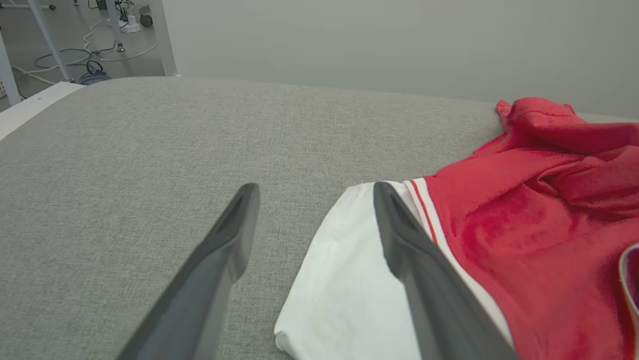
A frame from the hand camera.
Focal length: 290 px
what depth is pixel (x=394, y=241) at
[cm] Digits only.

8.3

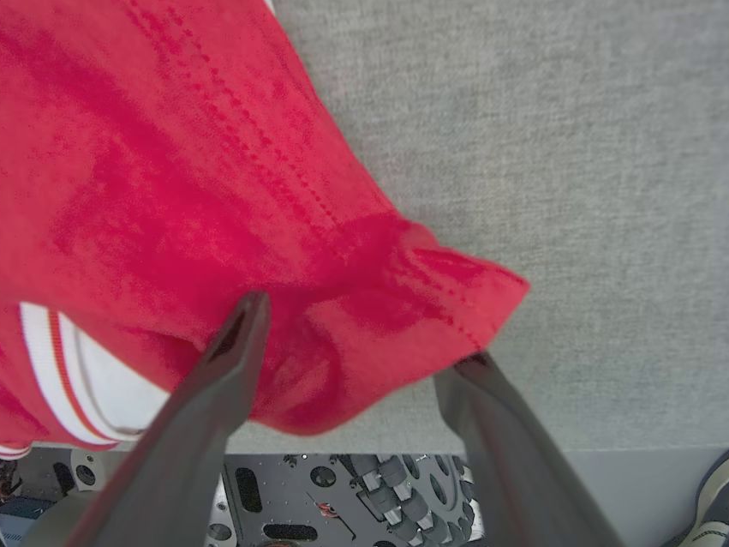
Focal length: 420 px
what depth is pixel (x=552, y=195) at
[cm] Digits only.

10.7

